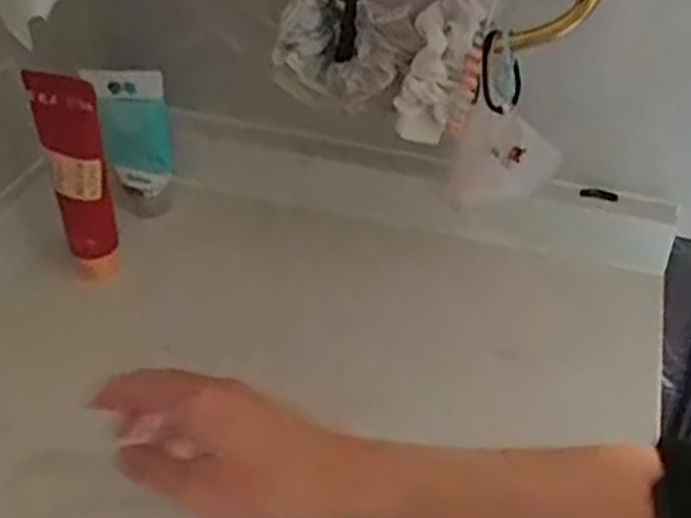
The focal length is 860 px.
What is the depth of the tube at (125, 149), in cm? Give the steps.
Edges: (116, 70), (162, 213)
Real size: about 11.9 cm
Size in pixels = sqrt((162 - 116)^2 + (213 - 70)^2) = 150 px
Distance from the camera = focal length * real size / size in pixels = 860 * 11.9 / 150 = 68.2 cm
